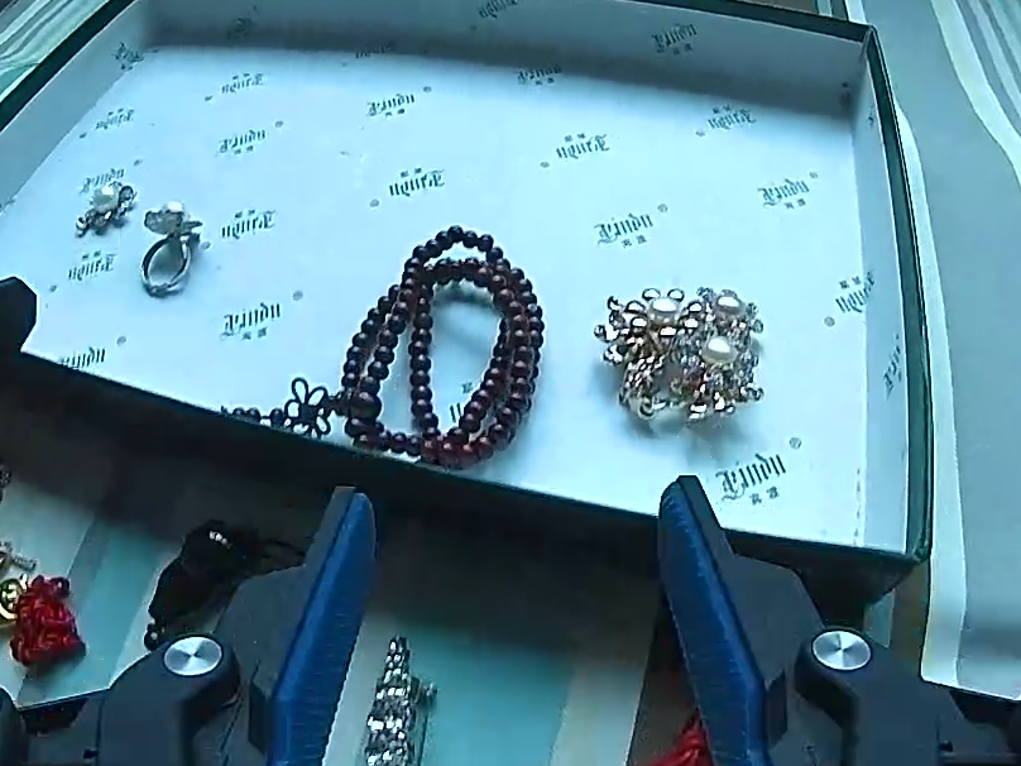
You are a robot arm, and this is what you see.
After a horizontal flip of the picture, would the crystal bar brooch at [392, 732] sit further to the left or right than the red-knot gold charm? Left
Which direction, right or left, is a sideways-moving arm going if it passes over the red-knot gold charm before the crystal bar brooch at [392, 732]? Right
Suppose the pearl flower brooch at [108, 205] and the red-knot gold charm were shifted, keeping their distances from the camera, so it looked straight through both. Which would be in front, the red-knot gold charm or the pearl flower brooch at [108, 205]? The red-knot gold charm
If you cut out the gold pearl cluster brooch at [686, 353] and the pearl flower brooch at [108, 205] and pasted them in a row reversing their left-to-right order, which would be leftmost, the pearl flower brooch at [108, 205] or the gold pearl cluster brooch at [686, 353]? The gold pearl cluster brooch
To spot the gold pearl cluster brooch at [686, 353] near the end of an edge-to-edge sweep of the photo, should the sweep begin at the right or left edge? Left
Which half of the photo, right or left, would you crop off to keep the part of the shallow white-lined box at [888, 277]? Left
